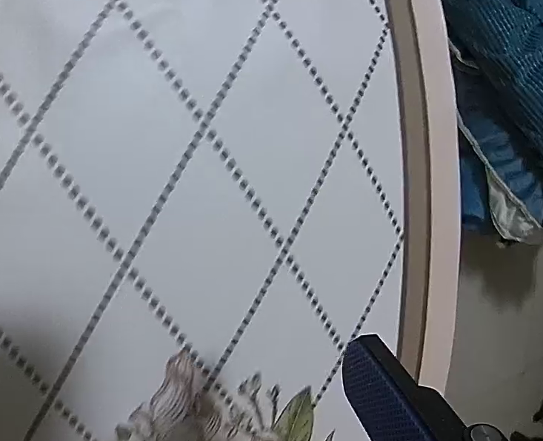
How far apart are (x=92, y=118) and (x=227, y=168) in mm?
55

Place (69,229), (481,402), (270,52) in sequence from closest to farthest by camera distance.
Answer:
(69,229) → (270,52) → (481,402)

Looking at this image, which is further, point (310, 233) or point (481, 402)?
point (481, 402)

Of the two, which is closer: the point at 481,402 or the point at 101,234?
the point at 101,234

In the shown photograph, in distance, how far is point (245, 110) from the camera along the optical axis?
0.177 m

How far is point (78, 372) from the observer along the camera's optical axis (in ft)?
0.533

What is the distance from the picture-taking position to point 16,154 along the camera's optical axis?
136 mm

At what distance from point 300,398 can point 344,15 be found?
0.183 meters

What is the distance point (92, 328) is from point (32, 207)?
5.3cm

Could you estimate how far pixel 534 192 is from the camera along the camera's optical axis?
86.1 centimetres

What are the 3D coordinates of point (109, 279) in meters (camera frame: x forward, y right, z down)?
(0.161, -0.060, 0.023)

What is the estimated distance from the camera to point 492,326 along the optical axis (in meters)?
1.487

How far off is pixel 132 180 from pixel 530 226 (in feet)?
3.193

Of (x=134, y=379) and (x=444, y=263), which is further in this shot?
(x=444, y=263)

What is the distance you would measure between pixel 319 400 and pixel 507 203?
81.6 centimetres

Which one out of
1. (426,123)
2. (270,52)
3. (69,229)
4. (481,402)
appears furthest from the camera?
(481,402)

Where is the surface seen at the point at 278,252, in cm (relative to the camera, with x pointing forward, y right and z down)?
(19.3, 0.3, 1.4)

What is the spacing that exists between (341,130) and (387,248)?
2.49 inches

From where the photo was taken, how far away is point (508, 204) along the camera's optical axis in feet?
2.859

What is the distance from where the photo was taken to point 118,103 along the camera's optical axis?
153 millimetres

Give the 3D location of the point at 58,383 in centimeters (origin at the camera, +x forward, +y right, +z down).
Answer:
(15.9, -8.2, 6.7)

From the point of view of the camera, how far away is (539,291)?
164.3 cm

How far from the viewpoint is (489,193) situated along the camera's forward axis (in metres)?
0.888
